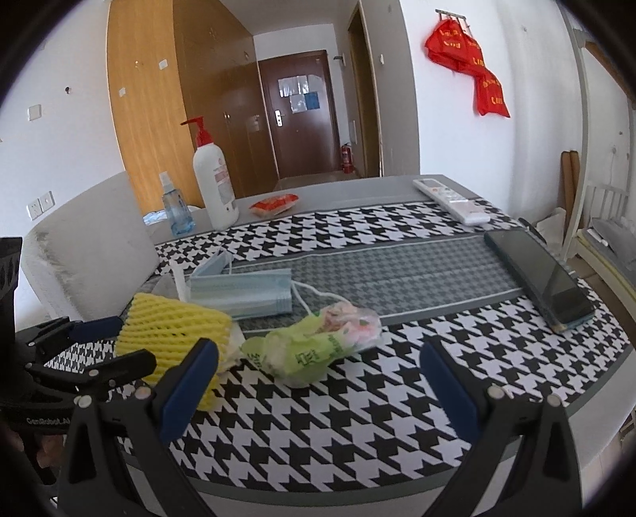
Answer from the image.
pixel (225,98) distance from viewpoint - 161 cm
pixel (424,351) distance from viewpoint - 10 cm
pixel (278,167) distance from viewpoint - 362 cm
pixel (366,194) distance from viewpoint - 42 cm
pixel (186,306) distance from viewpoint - 16 cm
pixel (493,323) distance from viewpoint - 16 cm
